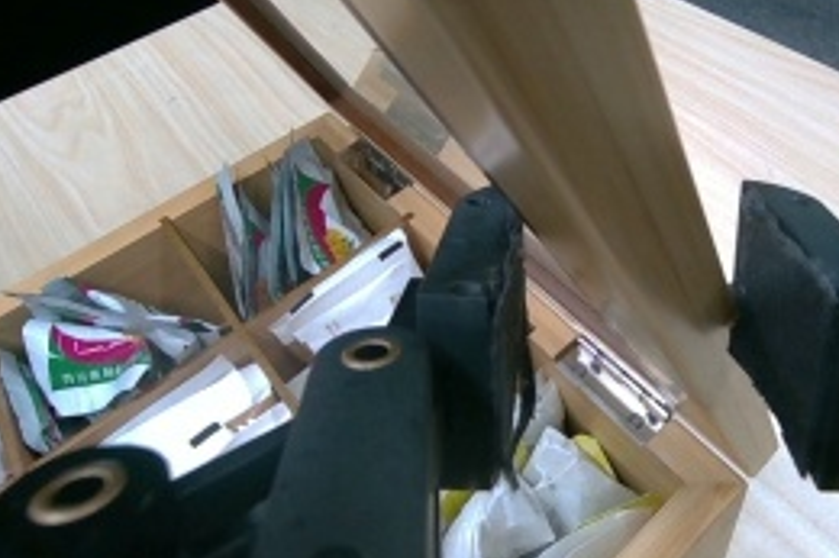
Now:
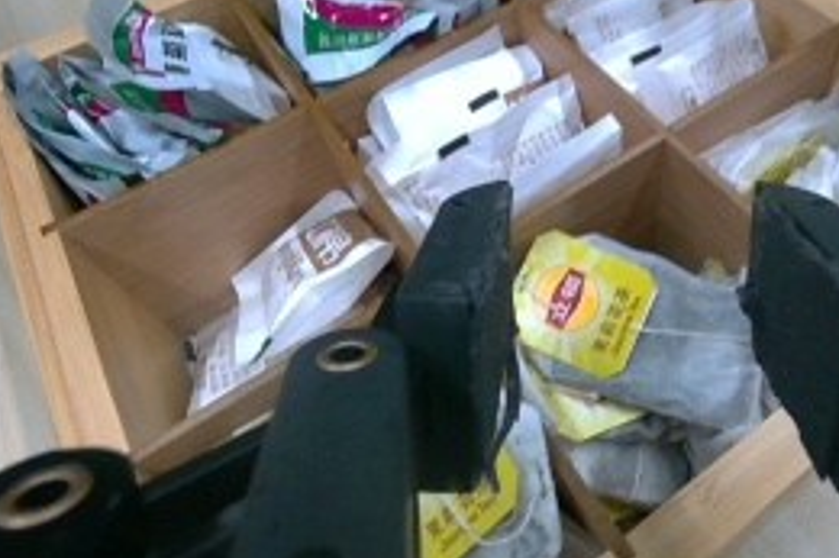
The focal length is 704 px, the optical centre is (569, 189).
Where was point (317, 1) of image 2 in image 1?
[62, 339]
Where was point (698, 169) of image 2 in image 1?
hidden
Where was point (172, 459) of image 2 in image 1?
out of view
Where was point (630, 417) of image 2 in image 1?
out of view
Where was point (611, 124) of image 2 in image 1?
hidden
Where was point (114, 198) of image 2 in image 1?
out of view
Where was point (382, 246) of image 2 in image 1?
out of view
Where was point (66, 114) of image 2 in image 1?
out of view
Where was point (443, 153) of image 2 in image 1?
hidden
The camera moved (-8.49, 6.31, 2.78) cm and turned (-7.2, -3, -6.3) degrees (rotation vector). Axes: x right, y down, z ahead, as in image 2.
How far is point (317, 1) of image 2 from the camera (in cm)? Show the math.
Same point in image 1: (62, 339)
Lens distortion: small
Corrected for the turn = (62, 339) rotated by (7.2, 3, 6.3) degrees = (114, 194)
Disparity in x = 114 - 317 = -203 px
Pixels from centre = 114 - 569 = -455 px
Depth = (focal length * move right - pixels from centre * move ahead) / disparity = (704 * (-8.49) - (-455) * 2.78) / (-203) = (-5976.96 - (-1264.9)) / (-203) = -4712.06 / (-203) = 23.2 cm
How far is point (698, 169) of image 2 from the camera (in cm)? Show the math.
Same point in image 1: hidden, so can't triangulate
Estimated depth ~ 17.4 cm
